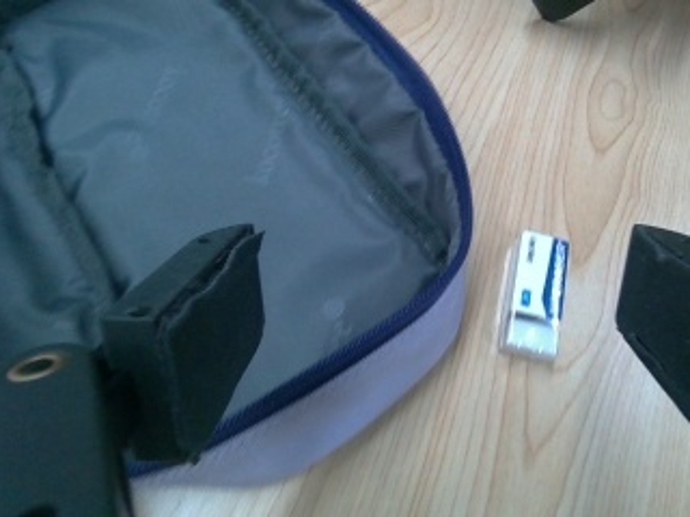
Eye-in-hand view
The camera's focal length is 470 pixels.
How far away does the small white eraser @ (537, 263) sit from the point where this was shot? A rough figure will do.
6 inches
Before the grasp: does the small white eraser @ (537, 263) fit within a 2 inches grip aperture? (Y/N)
Y
